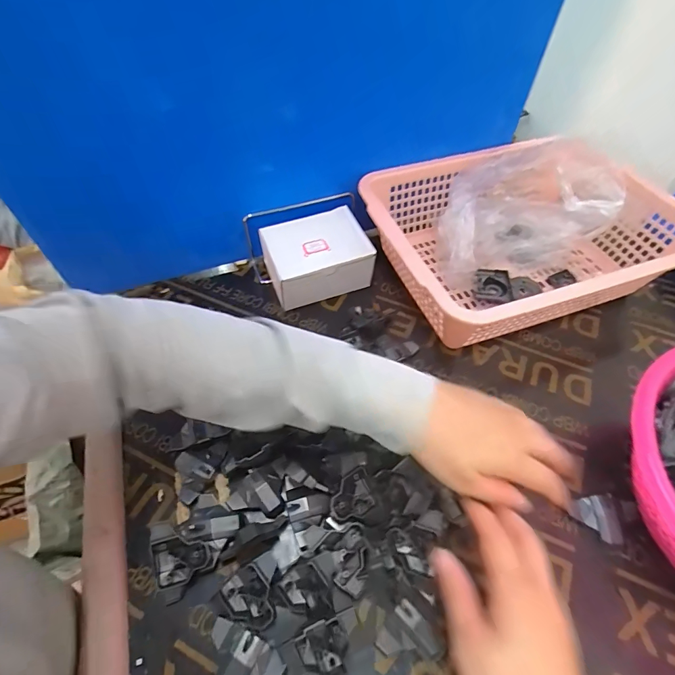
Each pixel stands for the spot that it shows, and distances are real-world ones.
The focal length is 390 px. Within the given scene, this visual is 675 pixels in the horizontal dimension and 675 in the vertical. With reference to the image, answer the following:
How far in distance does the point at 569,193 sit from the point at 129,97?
0.464 metres

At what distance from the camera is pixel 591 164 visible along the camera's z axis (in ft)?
1.510

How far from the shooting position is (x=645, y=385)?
32.1 centimetres

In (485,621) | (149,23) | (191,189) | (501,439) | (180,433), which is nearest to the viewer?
(149,23)

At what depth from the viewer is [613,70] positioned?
0.652 m

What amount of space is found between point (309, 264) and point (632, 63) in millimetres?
670

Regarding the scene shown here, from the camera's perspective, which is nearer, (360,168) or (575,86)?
(360,168)

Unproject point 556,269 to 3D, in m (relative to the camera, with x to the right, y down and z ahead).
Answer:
(0.289, -0.089, 0.514)

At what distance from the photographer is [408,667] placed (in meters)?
0.283

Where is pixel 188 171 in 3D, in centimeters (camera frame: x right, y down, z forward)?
(-15.1, -16.8, 39.6)

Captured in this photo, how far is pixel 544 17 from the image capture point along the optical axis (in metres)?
0.417

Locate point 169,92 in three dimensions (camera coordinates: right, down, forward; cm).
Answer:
(-11.6, -16.9, 26.9)

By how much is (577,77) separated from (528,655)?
0.820 meters

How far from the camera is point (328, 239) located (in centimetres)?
47.3

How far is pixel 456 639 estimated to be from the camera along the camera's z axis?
22.0 centimetres

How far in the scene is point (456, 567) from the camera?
0.830 ft

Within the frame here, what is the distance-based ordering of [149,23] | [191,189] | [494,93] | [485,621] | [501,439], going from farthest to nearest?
[494,93] > [191,189] > [501,439] > [485,621] > [149,23]

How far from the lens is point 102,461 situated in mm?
362

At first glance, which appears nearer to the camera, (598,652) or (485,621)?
(485,621)

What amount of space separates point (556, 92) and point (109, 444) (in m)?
0.849

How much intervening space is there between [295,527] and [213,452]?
0.106 meters

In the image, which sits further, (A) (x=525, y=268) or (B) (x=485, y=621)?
(A) (x=525, y=268)

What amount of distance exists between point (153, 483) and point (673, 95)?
963 millimetres
